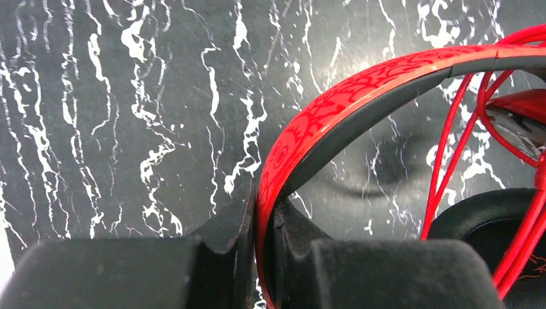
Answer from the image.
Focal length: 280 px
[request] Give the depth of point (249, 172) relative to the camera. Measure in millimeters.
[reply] It's 311 mm away.
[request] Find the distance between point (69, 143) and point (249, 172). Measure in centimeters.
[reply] They're about 23.9 cm apart.
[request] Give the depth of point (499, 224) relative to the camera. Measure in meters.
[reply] I'd say 0.149 m.
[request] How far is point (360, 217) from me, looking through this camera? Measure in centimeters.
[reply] About 29.6 cm from the camera.
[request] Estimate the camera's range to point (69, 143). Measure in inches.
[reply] Roughly 13.8 in.
